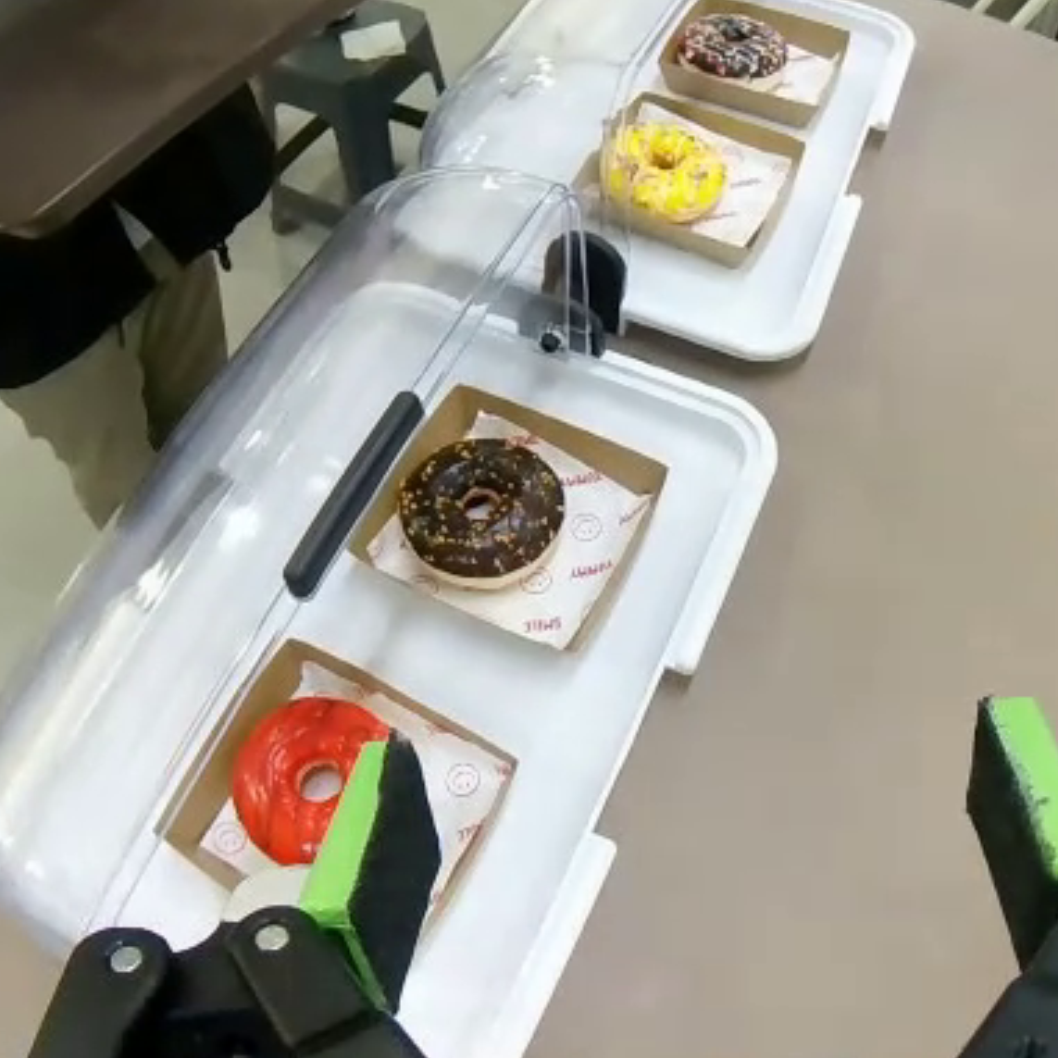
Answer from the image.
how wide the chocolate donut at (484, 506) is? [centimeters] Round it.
My estimate is 9 centimeters.
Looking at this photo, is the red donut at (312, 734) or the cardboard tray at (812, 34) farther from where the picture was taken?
I'd go with the cardboard tray.
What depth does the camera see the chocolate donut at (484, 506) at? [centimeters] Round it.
57 centimeters from the camera.
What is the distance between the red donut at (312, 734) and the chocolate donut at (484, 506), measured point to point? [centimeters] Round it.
That's roughly 16 centimeters.
